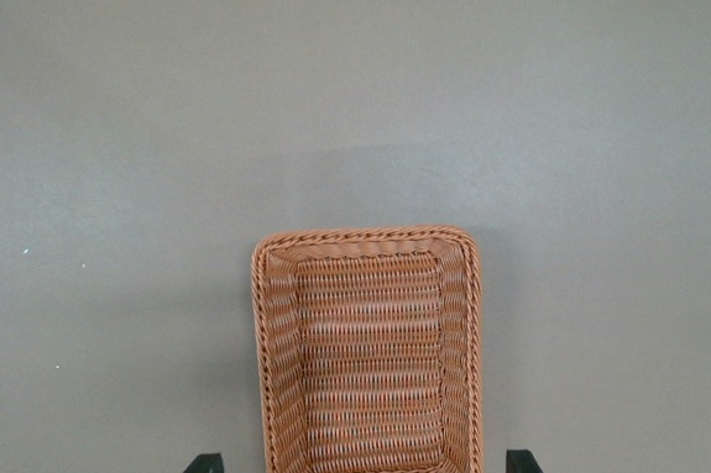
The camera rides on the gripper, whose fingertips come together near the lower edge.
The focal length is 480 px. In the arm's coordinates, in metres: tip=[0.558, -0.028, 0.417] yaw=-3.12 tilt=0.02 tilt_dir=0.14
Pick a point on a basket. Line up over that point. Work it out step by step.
Basket: pixel (367, 311)
Going straight down, the gripper lands at: (392, 295)
Gap right in the image ≈ -0.030 m
Gap up in the image ≈ -0.019 m
Image right, in the arm's axes = (cos(yaw), sin(yaw)) = (cos(-3.12), sin(-3.12)) = (-1.000, -0.022)
Image up, in the arm's axes = (-sin(yaw), cos(yaw)) = (0.022, -1.000)
Move = gap right · image right + gap up · image up = -0.030 · (-1.000, -0.022) + (-0.019) · (0.022, -1.000) = (0.030, 0.020) m
Target = tip + move = (0.558, -0.028) + (0.030, 0.020) = (0.588, -0.008) m
Distance to move = √(0.030² + 0.020²) = 0.036 m
Lined up to begin with (within 0.02 m)? 0.036 ≥ 0.02, so no
